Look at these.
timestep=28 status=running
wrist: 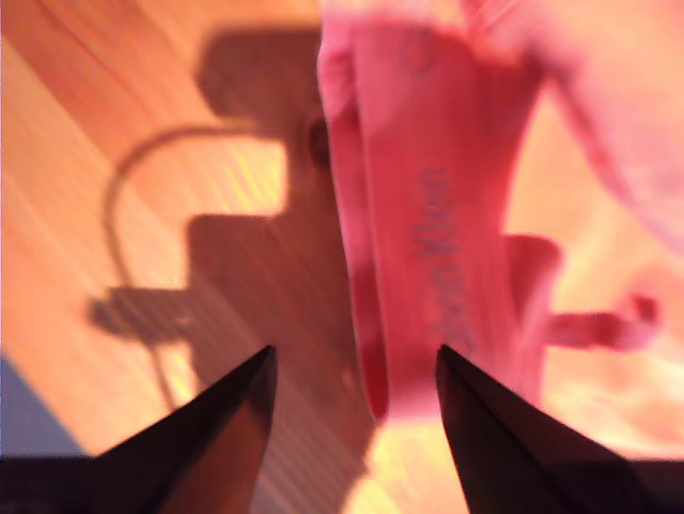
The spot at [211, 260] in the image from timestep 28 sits 0.175 m from the camera.
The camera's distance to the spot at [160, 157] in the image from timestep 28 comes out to 0.172 m.
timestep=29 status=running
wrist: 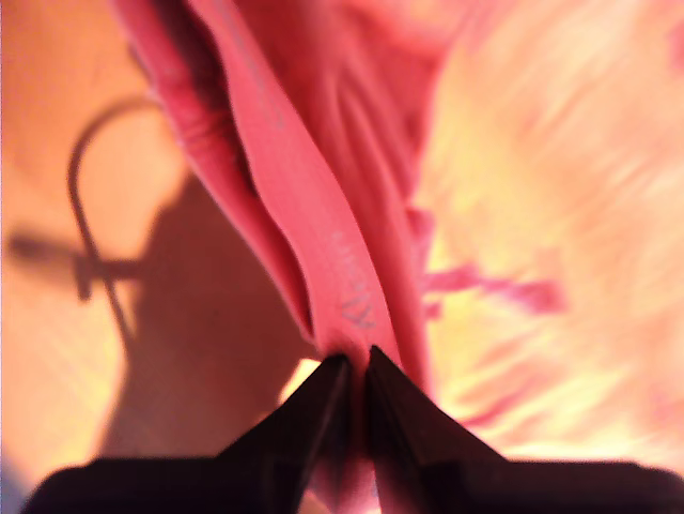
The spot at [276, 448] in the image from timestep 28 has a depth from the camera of 0.183 m.
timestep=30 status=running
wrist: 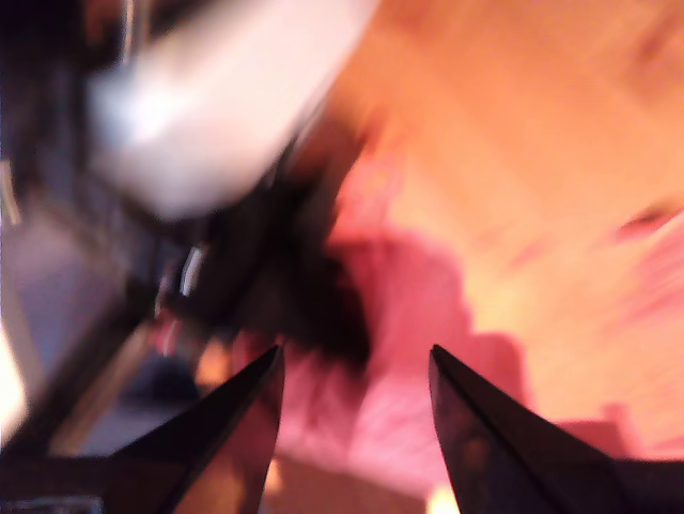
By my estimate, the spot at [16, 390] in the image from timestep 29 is 0.209 m from the camera.
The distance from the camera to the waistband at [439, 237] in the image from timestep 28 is 0.152 m.
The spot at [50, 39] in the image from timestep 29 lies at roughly 0.181 m from the camera.
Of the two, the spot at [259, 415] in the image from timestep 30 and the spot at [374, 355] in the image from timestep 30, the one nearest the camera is the spot at [259, 415] in the image from timestep 30.
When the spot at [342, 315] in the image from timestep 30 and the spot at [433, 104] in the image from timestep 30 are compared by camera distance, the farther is the spot at [433, 104] in the image from timestep 30.
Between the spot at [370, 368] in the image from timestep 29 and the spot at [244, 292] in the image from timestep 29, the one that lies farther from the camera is the spot at [244, 292] in the image from timestep 29.
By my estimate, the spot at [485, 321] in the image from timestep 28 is 0.155 m from the camera.
